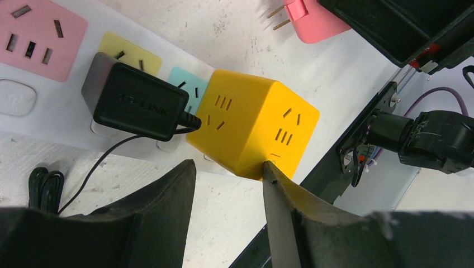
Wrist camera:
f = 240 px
Rotating the picture 90 degrees counterclockwise, which would sit farther left, the socket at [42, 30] or the black TP-LINK adapter at [135, 103]? -> the socket
If I push the black TP-LINK adapter at [135, 103] from its right side, will it move toward the centre or away from the centre of the photo? -> away from the centre
If something struck the white power strip on its left as seen in the photo, would the white power strip move toward the middle or the edge of the frame? -> the middle
Which side of the socket is the inner side, facing the black TP-LINK adapter at [135, 103], in the image, left or right? -> right
After rotating this photo by 180 degrees, is the socket to the left or right of the yellow cube adapter at [259, 119]? -> right
The white power strip lands on which side, left or right, if the image is flipped side-to-side? -> right
